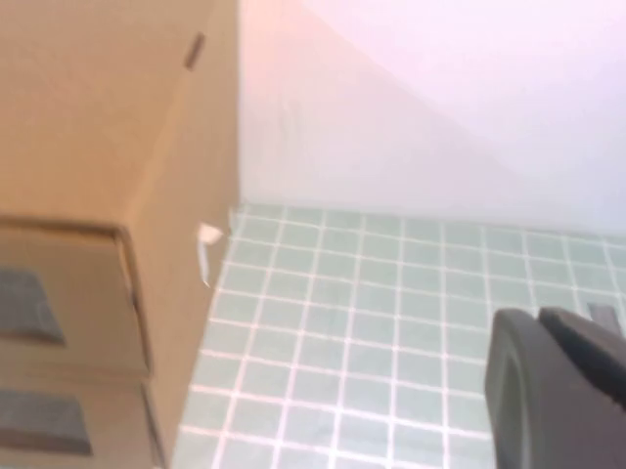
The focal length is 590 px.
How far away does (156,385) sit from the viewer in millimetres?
404

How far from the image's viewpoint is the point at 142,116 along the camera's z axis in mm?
367

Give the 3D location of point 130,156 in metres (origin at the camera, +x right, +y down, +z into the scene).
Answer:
(-0.099, -0.048, 0.337)

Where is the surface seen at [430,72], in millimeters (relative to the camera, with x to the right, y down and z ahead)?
(129, -174, 611)

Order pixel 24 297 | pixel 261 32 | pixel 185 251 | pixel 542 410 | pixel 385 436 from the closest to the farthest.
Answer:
pixel 542 410 → pixel 24 297 → pixel 185 251 → pixel 385 436 → pixel 261 32

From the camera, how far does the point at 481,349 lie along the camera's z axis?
59.2 centimetres

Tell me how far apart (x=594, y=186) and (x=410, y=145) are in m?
0.218

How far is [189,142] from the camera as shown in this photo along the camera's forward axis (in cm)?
42.1

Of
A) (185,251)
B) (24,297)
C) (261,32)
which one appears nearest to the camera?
(24,297)

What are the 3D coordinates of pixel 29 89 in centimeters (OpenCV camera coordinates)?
(-17.6, -9.8, 38.2)

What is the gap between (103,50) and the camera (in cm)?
42.3

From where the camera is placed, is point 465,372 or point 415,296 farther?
point 415,296

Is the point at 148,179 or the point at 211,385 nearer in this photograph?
the point at 148,179

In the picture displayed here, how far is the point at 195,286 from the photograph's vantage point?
0.502 m

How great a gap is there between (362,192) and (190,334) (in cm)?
30.7

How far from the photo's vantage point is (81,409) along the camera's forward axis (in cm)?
41.4

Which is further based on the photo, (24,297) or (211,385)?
(211,385)

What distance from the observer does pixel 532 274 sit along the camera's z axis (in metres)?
0.673

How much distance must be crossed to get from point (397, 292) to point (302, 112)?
0.738 feet

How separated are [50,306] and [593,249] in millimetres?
610

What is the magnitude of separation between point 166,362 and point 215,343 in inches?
6.13

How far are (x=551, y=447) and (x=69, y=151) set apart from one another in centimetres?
33.0

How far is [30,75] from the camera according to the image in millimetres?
394
